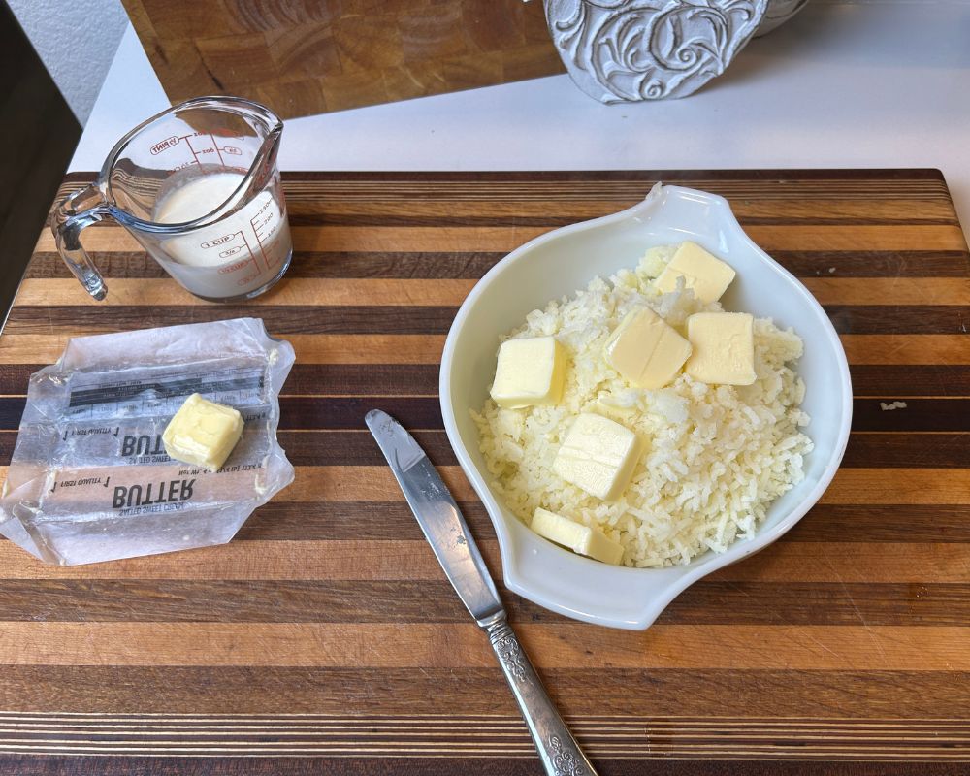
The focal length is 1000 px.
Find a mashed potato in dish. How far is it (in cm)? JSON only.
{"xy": [670, 429], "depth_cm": 49.7}
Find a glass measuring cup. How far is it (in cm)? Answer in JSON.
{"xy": [191, 200], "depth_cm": 60.2}
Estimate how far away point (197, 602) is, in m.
0.53
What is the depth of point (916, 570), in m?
0.53
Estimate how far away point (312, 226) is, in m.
0.66
